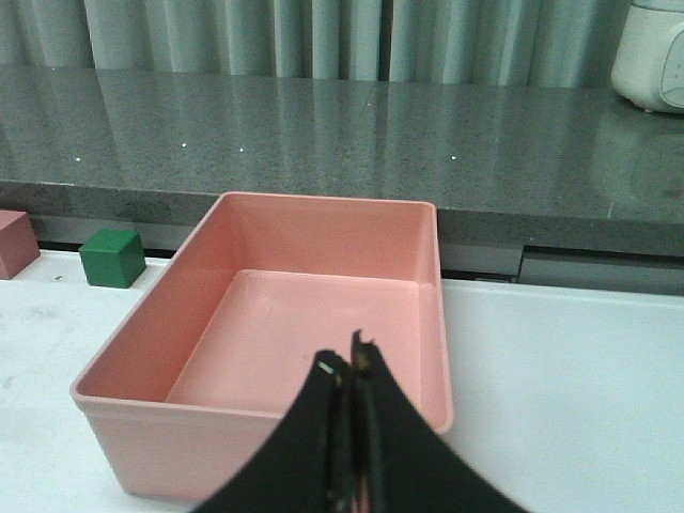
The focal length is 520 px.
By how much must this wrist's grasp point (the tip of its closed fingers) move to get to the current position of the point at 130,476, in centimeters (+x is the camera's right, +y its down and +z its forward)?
(-14.6, 12.8, 24.9)

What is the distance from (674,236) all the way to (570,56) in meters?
0.645

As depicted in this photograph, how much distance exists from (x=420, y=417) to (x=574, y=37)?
1152 millimetres

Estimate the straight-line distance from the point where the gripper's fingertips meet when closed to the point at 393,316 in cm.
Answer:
44.5

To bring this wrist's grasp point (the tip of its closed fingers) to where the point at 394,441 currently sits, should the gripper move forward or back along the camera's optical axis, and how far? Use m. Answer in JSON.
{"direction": "back", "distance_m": 0.040}

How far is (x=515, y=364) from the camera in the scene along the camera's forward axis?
49.7cm

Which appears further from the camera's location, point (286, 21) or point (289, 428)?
point (286, 21)

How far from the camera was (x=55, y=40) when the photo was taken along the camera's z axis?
120.1 centimetres

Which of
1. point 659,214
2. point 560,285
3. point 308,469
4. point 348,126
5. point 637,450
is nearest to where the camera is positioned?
point 308,469

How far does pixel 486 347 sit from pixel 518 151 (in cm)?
34.2

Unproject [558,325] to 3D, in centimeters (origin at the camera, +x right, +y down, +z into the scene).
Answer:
(22.8, 8.4, 54.9)

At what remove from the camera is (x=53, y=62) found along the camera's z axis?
122.1 cm

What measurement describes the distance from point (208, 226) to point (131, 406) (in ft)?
0.802

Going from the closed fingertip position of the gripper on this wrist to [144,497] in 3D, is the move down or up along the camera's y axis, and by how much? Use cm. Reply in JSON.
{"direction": "down", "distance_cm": 14.8}

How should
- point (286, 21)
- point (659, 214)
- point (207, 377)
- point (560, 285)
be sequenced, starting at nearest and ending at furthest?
point (207, 377) → point (659, 214) → point (560, 285) → point (286, 21)

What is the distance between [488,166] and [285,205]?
285 mm

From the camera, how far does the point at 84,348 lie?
20.34 inches

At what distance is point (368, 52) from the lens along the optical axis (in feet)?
3.650

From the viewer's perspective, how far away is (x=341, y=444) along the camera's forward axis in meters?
0.089

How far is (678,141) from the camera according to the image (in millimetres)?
784

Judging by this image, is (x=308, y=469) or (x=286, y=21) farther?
(x=286, y=21)

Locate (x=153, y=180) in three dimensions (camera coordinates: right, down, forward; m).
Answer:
(-0.226, -0.078, 0.644)

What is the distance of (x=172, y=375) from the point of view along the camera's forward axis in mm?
465

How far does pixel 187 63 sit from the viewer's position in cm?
118.8

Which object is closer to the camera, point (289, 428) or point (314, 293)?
point (289, 428)

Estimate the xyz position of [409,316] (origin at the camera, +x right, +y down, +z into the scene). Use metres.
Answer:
(0.075, 0.077, 0.556)

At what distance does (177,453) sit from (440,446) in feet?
1.019
